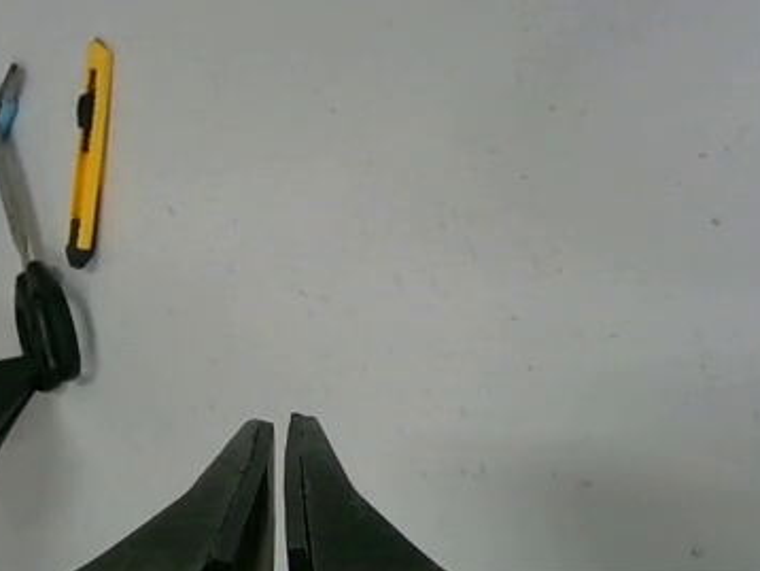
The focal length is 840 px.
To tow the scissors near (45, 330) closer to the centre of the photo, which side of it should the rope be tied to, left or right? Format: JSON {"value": "right"}
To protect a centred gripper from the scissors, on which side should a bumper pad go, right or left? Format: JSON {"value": "left"}
